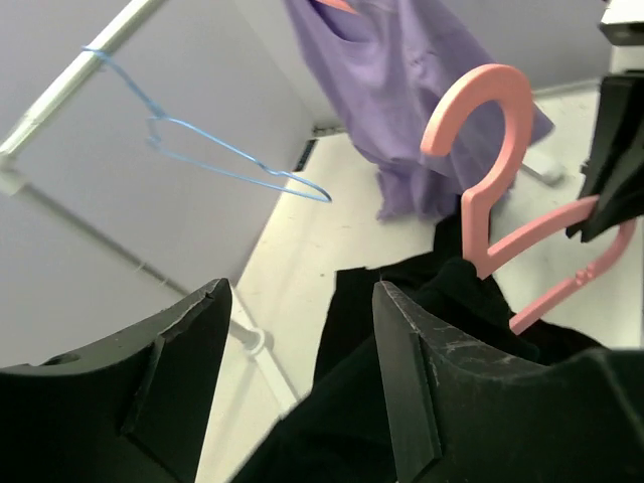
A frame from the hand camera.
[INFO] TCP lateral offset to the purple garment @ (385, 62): Right by 3.4 in
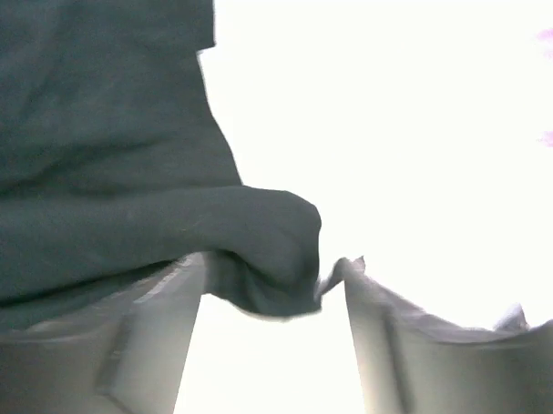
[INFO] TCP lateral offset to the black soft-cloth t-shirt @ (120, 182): Left by 3.6 in
